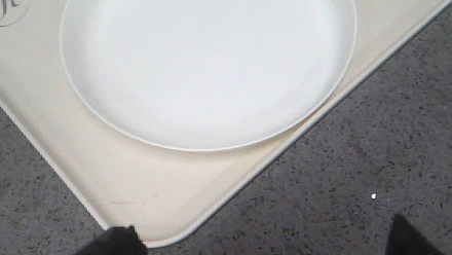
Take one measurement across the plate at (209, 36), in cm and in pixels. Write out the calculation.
Physical size ~ 18.3 cm
Opposite edges: (61, 38), (354, 38)
Size in pixels = 354 - 61 = 293 px
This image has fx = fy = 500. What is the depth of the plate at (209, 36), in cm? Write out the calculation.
Depth = focal length * physical size / size in pixels = 500 * 18.3 / 293 = 31.2 cm
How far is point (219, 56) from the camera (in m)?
0.33
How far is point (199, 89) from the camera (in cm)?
31.7
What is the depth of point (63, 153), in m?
0.30
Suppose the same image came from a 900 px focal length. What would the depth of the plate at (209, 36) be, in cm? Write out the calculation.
Depth = focal length * physical size / size in pixels = 900 * 18.3 / 293 = 56.2 cm
